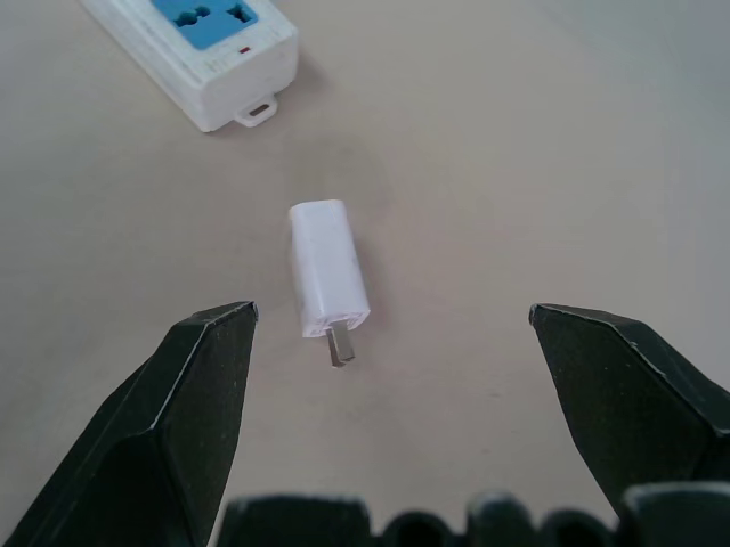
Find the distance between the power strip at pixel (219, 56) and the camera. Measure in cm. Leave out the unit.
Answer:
18.0
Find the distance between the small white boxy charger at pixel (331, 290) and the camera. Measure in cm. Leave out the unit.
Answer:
16.4
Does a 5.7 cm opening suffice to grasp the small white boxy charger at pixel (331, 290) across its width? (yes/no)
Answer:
Yes.
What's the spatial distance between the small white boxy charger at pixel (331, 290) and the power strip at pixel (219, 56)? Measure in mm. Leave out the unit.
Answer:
106
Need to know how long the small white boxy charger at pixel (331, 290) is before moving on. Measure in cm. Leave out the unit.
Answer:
6.4
